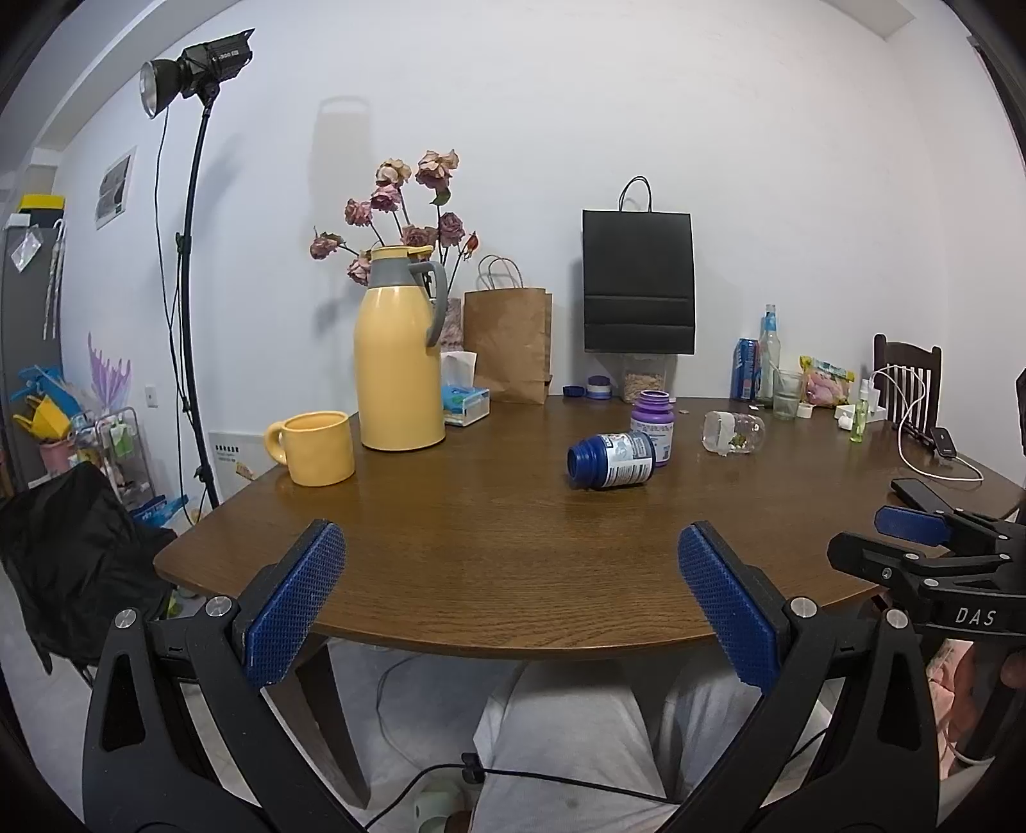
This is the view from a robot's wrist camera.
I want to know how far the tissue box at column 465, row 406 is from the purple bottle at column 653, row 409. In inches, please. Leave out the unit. 13.3
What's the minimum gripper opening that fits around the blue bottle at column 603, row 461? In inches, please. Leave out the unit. 2.5
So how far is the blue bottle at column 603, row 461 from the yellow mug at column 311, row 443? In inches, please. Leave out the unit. 13.7
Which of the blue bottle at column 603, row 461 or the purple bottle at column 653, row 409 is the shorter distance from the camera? blue bottle
